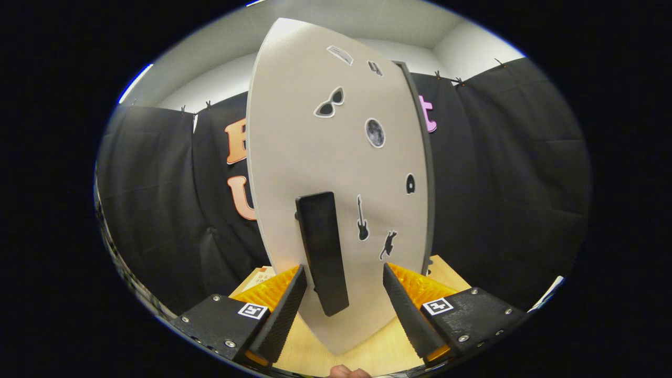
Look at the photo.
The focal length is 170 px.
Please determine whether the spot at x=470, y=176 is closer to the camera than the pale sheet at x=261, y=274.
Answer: No
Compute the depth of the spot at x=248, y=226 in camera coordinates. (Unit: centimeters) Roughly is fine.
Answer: 87cm
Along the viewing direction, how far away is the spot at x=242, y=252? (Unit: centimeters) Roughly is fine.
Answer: 91cm
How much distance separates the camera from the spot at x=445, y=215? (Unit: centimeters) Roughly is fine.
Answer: 84cm
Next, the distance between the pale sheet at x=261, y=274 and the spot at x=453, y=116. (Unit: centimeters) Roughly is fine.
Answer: 140cm
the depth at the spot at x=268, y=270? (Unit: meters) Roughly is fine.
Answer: 0.68m
